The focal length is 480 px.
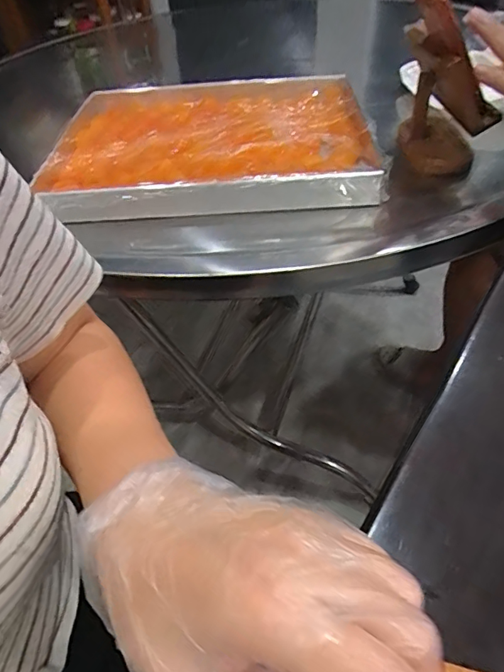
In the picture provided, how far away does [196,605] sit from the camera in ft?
0.534

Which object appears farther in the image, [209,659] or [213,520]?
[213,520]

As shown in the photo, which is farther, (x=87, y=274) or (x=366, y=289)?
(x=366, y=289)

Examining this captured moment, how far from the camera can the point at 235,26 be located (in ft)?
4.873

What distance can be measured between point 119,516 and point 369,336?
133.6cm

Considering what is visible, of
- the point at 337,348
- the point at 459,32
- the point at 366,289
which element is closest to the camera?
the point at 459,32

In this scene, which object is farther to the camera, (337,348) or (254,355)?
(337,348)

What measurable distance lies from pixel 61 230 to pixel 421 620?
0.271 metres

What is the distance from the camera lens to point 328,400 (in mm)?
1366

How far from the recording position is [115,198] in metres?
0.523

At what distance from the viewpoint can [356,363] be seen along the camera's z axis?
140.8 cm

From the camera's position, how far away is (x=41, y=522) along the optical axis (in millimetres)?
221

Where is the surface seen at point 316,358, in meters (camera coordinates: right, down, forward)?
(0.194, 0.069, 1.463)

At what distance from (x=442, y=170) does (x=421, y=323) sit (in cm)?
99.1

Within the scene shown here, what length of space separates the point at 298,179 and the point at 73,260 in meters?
0.262

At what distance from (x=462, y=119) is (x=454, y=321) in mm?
632

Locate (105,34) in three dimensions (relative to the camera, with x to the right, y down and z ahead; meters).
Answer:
(-0.733, -1.506, 2.422)

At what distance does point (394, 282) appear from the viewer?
162.6cm

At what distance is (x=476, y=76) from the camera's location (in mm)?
486

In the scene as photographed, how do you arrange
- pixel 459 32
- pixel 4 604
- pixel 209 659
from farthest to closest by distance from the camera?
pixel 459 32 → pixel 4 604 → pixel 209 659

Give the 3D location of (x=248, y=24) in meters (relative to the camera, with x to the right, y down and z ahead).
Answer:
(-0.010, -0.936, 1.453)

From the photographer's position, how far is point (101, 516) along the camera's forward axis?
19.8 cm

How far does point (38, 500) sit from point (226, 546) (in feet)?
0.325
